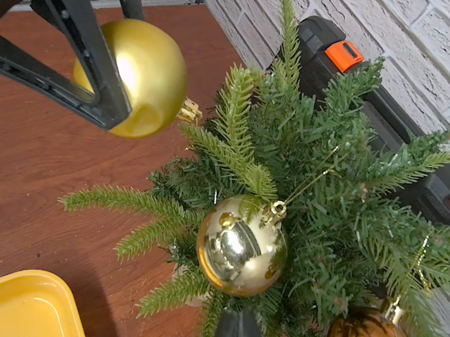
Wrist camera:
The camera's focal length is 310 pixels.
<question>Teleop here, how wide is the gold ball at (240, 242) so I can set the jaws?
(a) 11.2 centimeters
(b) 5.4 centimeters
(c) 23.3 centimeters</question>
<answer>(b)</answer>
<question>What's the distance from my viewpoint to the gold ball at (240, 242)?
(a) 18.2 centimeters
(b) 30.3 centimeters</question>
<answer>(a)</answer>
